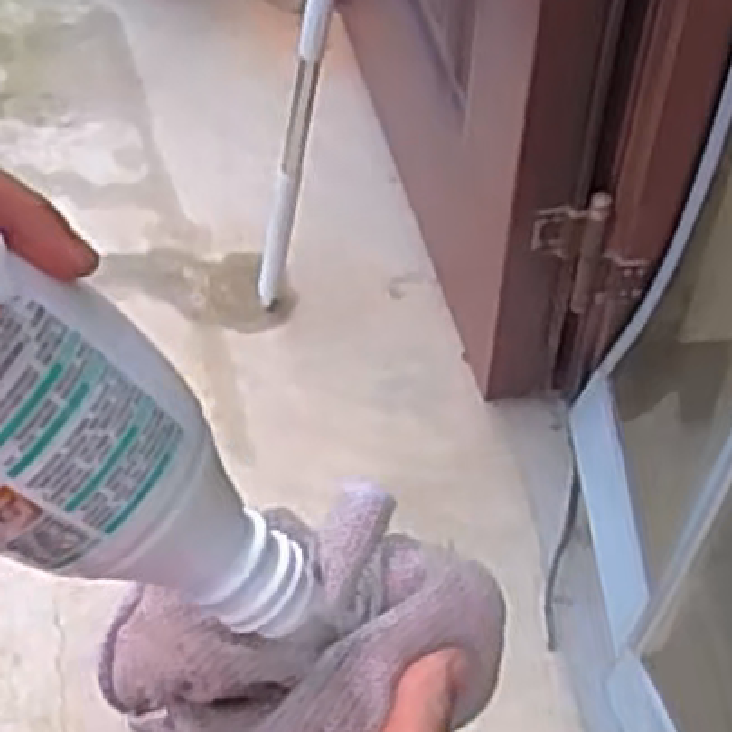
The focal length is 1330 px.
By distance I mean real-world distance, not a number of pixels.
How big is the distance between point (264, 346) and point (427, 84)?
0.473 metres

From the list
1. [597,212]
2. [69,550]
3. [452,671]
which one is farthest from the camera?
[597,212]

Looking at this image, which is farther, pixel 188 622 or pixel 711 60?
pixel 711 60

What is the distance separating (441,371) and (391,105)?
0.486 meters

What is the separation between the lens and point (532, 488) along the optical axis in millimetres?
1722

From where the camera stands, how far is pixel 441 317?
1908 millimetres

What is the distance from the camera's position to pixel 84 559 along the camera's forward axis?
0.372 m

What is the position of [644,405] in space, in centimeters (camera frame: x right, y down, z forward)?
(35.2, 5.1, 167.2)

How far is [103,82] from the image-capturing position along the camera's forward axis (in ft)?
7.375

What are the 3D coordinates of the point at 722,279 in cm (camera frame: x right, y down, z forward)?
(40.5, -9.8, 150.9)

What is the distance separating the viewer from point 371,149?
207.8cm

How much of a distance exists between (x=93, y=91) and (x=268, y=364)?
0.673 metres

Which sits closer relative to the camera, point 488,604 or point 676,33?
point 488,604

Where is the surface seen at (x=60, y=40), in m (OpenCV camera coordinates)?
(-0.516, -0.548, 2.311)

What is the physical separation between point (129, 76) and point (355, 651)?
6.332ft

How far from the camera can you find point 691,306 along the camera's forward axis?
1555 mm

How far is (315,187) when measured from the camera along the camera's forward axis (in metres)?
2.034

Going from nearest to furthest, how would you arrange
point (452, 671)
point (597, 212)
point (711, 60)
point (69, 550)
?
1. point (69, 550)
2. point (452, 671)
3. point (711, 60)
4. point (597, 212)

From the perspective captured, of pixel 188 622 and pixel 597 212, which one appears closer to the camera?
pixel 188 622

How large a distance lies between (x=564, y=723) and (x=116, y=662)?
110.6 centimetres

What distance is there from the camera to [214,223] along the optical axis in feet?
6.727

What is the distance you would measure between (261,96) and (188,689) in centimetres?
185.7

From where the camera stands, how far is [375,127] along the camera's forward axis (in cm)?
208.6
